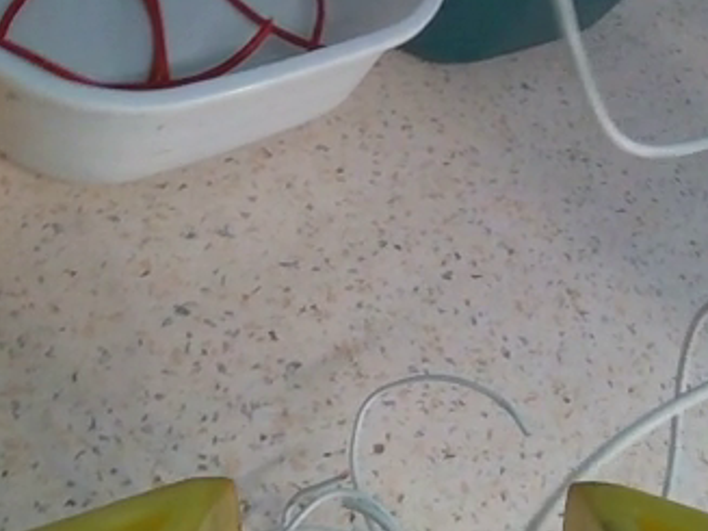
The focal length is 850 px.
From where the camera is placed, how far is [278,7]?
1.045ft

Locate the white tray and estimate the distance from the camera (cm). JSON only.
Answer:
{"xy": [195, 111], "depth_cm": 22.6}

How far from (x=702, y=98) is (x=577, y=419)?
20.3 centimetres

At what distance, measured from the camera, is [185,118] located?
0.230m

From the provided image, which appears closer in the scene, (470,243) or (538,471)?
(538,471)

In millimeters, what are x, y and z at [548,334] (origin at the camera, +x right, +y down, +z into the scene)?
(72, 25, 310)

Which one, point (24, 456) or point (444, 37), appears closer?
point (24, 456)

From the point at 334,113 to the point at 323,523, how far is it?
14.9 cm

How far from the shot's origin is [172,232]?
271mm

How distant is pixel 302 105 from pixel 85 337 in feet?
0.317

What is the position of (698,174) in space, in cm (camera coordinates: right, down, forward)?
(16.1, -4.2, 38.4)

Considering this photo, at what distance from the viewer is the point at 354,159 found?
12.28 inches

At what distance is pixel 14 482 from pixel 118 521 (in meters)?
0.159

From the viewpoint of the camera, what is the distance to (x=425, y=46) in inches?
13.09

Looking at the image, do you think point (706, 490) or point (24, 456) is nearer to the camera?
point (24, 456)

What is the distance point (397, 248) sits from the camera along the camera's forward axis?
0.302 m

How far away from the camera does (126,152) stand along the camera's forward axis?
0.241m

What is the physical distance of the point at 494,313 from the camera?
0.305 m
